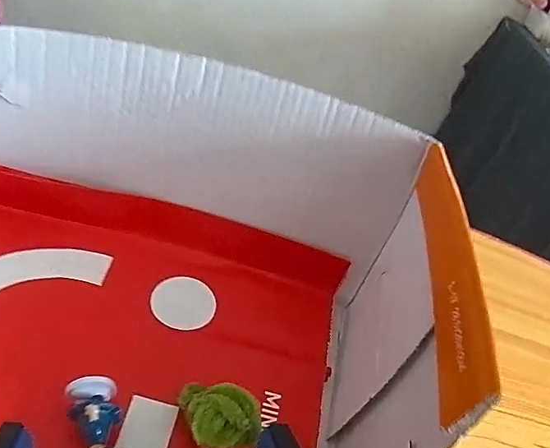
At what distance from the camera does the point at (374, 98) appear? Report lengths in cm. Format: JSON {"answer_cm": 133.0}
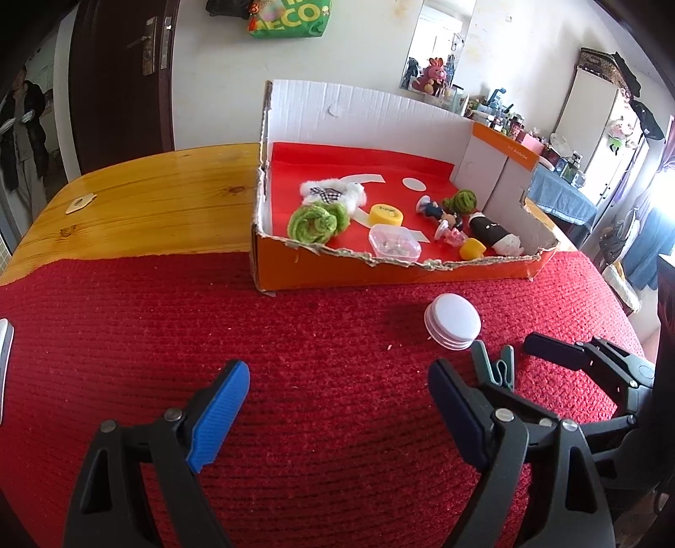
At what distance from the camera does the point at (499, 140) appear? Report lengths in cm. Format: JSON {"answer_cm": 23.4}
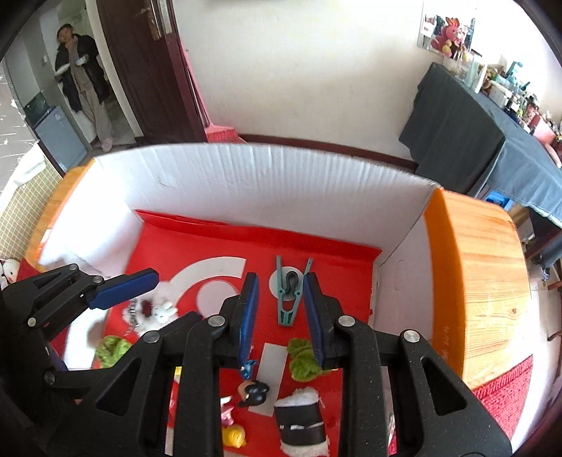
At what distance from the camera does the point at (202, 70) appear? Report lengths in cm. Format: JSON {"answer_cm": 98.4}
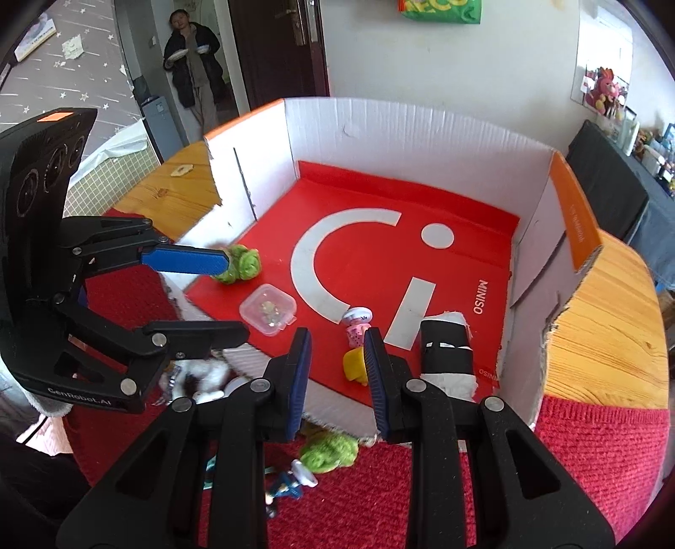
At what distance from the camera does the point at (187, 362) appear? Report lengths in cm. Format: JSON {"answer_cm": 16.3}
